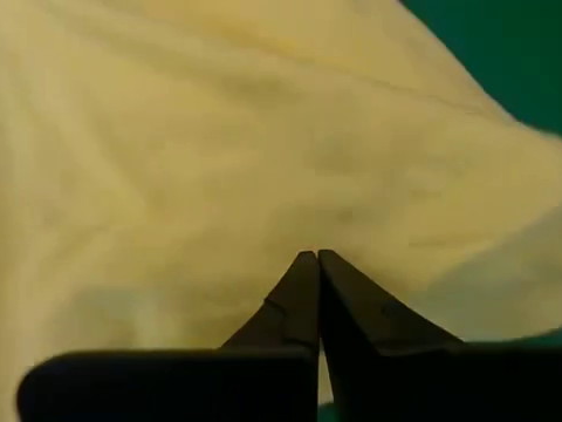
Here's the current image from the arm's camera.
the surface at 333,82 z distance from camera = 0.123 m
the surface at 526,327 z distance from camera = 0.115 m
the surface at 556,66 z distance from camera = 0.123 m
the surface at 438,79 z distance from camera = 0.126 m
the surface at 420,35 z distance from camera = 0.128 m
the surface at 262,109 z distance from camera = 0.125 m
